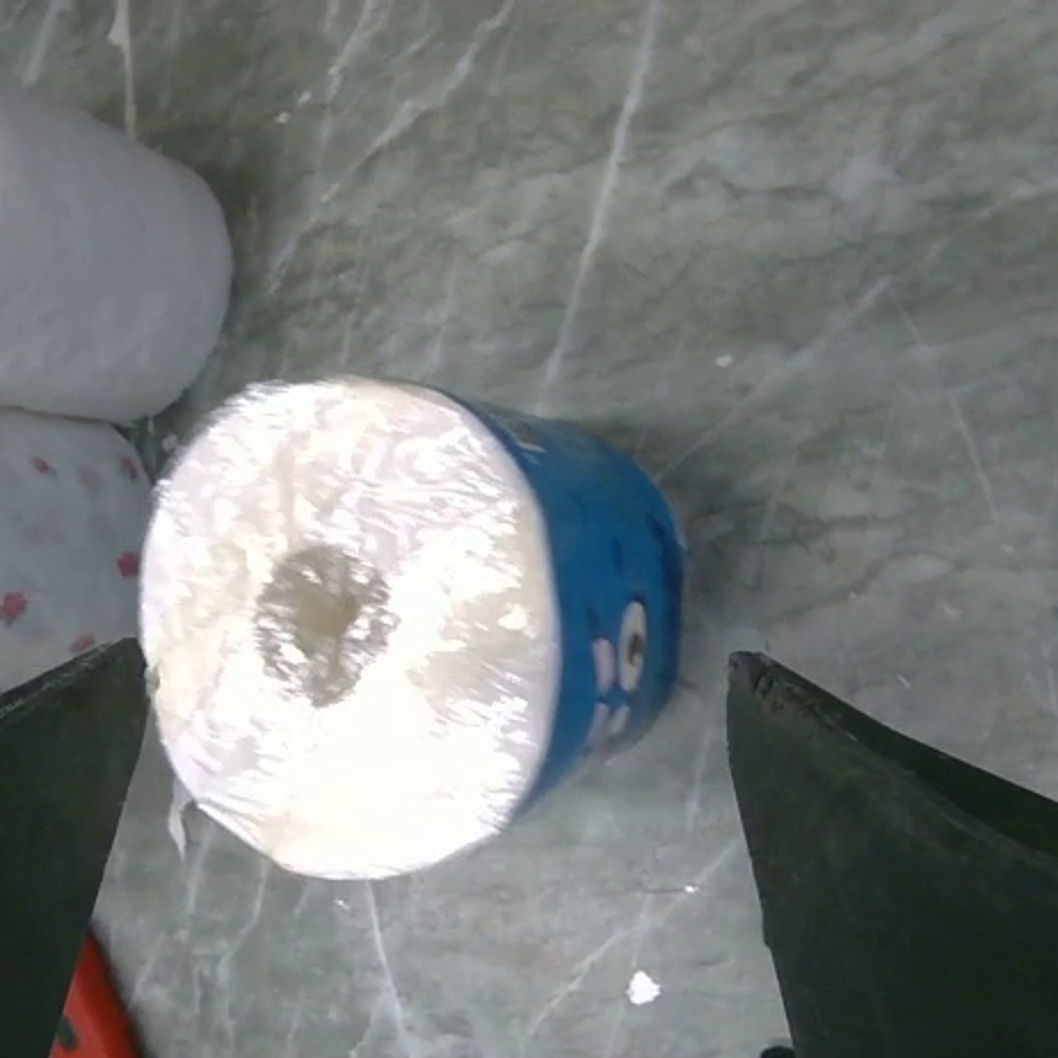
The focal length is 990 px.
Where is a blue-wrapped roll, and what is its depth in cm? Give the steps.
Position in the image: (394, 620)
Opposite edges: (411, 385), (411, 871)
Span in the image = 871 − 385 = 486 px
True span ≈ 9.9 cm
Distance = focal length × true span / span in the image = 990 × 9.9 / 486 = 20.2 cm
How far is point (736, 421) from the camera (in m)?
0.276
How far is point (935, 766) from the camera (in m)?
0.098
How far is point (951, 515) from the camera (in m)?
0.252
